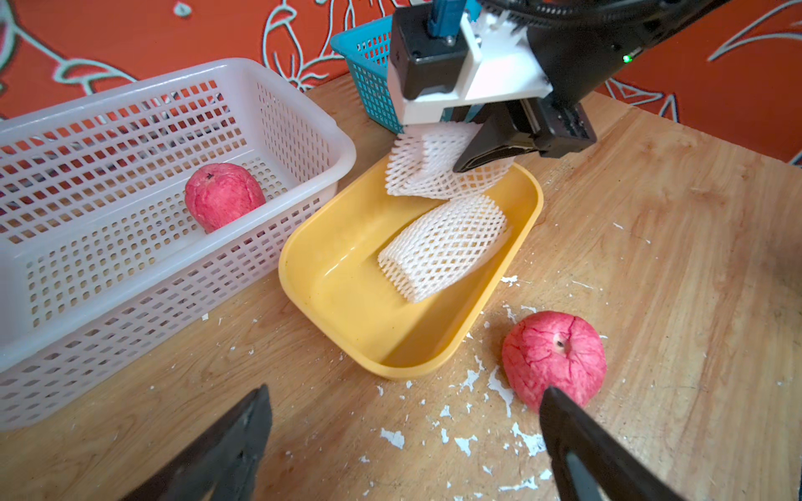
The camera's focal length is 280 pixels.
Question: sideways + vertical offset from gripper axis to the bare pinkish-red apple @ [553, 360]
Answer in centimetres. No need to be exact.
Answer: 10 cm right, 6 cm down

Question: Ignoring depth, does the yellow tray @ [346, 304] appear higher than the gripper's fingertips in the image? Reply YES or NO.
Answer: YES

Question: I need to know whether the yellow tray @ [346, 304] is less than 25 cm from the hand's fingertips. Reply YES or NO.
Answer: YES

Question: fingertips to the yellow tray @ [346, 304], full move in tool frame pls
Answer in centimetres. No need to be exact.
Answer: 6 cm left, 9 cm down, 16 cm forward

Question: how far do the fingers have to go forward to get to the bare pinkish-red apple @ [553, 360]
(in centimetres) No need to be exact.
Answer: 7 cm

